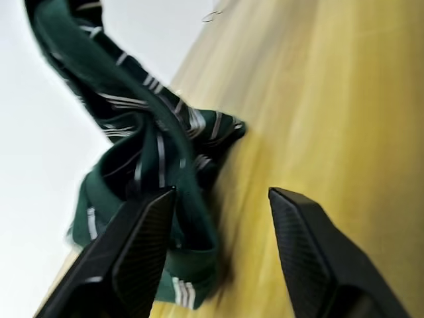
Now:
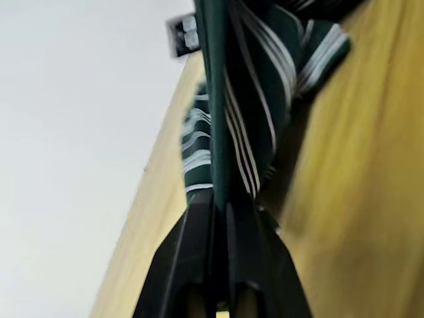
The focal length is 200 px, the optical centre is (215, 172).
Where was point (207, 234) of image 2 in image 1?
on the gripper
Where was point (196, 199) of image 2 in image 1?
on the gripper
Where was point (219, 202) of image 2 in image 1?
on the gripper
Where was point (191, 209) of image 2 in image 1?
on the gripper
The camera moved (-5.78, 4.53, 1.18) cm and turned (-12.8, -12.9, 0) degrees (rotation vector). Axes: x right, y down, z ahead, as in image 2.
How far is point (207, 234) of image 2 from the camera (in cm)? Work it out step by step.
Same point in image 1: it moves with the camera, so can't triangulate
Estimated depth ≈ 6.3 cm
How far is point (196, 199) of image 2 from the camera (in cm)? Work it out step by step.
Same point in image 1: it moves with the camera, so can't triangulate
Estimated depth ≈ 7.5 cm
